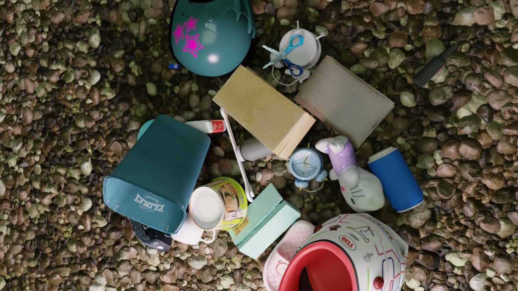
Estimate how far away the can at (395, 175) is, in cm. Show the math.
Opposite edges: (379, 151), (412, 208)
Real size ≈ 15.9 cm
Apparent size = sqrt((412 - 379)^2 + (208 - 151)^2) = 66 px
Focal length ≈ 370 px
Depth = focal length * real size / apparent size = 370 * 15.9 / 66 = 89.1 cm
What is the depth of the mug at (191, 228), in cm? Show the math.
Opposite edges: (184, 221), (214, 240)
Real size ≈ 10.0 cm
Apparent size = sqrt((214 - 184)^2 + (240 - 221)^2) = 36 px
Depth = focal length * real size / apparent size = 370 * 10.0 / 36 = 102.8 cm
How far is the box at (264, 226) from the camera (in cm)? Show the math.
Opposite edges: (239, 251), (288, 202)
Real size ≈ 18.9 cm
Apparent size = sqrt((288 - 239)^2 + (251 - 202)^2) = 69 px
Depth = focal length * real size / apparent size = 370 * 18.9 / 69 = 101.3 cm
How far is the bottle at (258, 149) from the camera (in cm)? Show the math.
Opposite edges: (241, 160), (271, 150)
Real size ≈ 8.3 cm
Apparent size = sqrt((271 - 241)^2 + (160 - 150)^2) = 32 px
Depth = focal length * real size / apparent size = 370 * 8.3 / 32 = 96.0 cm
